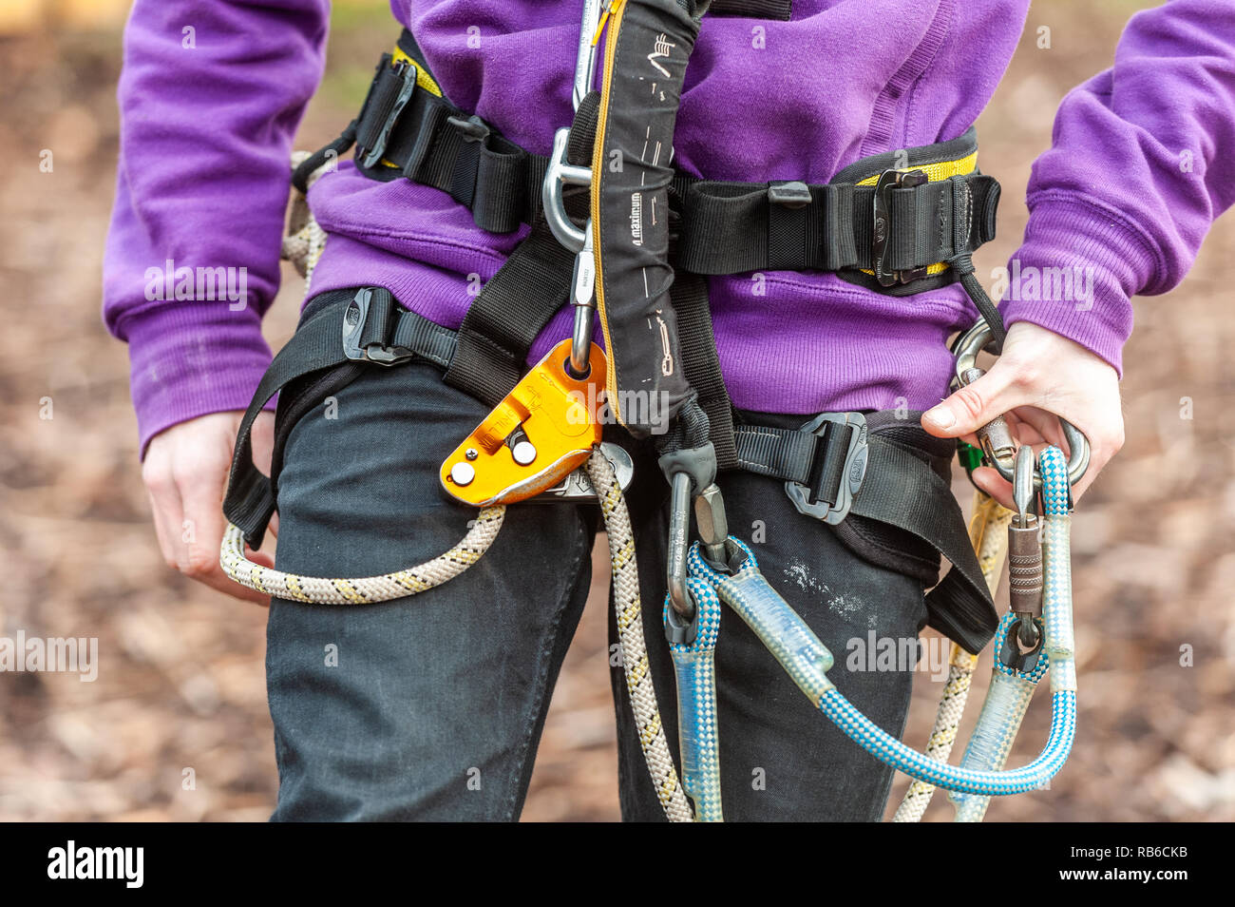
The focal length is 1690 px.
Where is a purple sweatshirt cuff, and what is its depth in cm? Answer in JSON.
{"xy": [1078, 273], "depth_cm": 93.1}
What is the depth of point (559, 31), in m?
0.89
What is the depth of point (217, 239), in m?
1.01
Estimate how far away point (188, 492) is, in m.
1.00
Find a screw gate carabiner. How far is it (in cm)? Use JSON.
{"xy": [1025, 553], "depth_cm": 91.6}
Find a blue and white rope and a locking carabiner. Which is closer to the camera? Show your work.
Blue and white rope: pixel (873, 737), depth ≈ 85.9 cm
Locking carabiner: pixel (998, 427), depth ≈ 94.5 cm
Depths: 85.9 < 94.5
Closer: blue and white rope
